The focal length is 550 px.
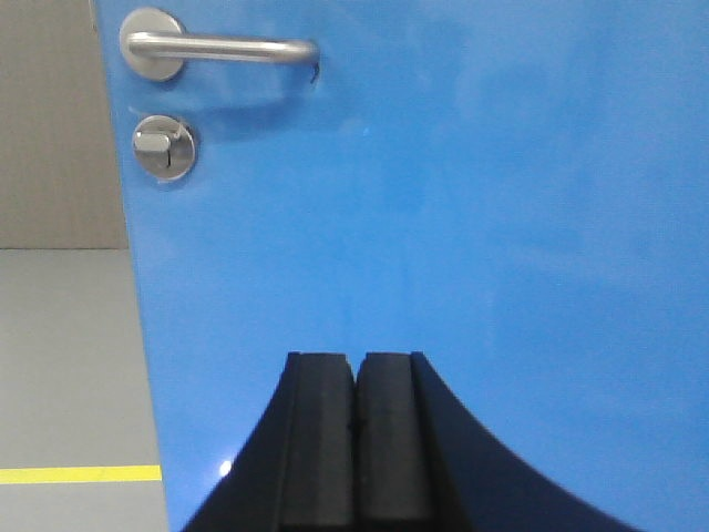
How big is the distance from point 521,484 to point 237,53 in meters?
0.342

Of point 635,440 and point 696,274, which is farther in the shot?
point 635,440

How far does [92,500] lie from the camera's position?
4.583 ft

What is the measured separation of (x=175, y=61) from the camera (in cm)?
41.4

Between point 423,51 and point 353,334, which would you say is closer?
point 423,51

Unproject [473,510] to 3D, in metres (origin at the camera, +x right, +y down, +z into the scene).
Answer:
(0.015, 0.032, 0.067)

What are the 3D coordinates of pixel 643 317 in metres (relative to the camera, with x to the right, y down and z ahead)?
(0.256, 0.061, 0.486)

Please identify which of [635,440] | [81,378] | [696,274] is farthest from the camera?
[81,378]

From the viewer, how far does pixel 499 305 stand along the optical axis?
0.485 meters

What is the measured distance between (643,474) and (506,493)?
1.891ft

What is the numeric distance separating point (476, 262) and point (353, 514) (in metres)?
0.411

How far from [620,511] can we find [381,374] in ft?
1.920

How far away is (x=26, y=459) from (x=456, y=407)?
5.847ft

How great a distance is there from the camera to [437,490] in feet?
0.258

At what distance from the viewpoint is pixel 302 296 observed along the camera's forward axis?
487mm

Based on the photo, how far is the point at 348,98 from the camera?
0.425 metres

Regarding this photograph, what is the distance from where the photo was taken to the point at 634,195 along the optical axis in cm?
44.7

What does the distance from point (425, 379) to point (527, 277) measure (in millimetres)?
394

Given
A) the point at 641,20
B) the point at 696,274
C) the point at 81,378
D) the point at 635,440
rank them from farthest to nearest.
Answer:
the point at 81,378 > the point at 635,440 > the point at 696,274 > the point at 641,20

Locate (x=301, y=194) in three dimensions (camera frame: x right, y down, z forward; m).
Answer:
(-0.042, -0.044, 0.454)

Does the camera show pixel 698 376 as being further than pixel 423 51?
Yes

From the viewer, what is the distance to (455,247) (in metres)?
0.467

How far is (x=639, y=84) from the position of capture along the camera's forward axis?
0.416 m
